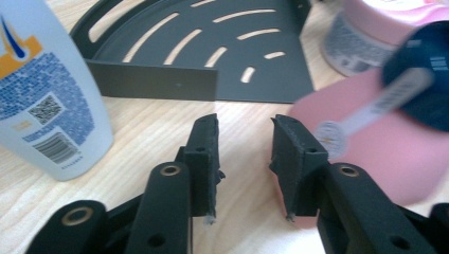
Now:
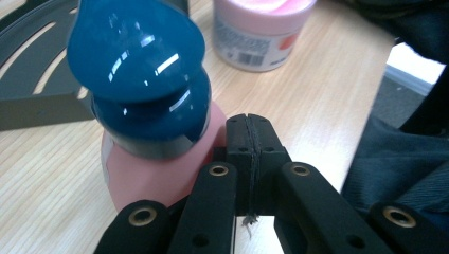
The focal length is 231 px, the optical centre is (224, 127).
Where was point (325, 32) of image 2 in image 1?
hidden
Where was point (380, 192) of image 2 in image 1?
out of view
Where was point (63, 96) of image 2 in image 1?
[203, 72]
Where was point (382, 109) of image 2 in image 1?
hidden
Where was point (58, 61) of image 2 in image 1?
[182, 45]
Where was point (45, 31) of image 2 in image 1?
[171, 18]
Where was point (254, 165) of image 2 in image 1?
moved
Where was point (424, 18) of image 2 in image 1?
out of view
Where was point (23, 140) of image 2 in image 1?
[153, 108]
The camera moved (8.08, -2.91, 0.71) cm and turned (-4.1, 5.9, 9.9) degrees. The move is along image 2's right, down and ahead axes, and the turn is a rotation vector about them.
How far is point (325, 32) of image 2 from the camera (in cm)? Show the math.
Match in image 1: hidden, so can't triangulate
Estimated depth ≈ 28.8 cm
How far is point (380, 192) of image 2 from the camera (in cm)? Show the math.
Match in image 1: out of view, so can't triangulate
Estimated depth ≈ 22.8 cm
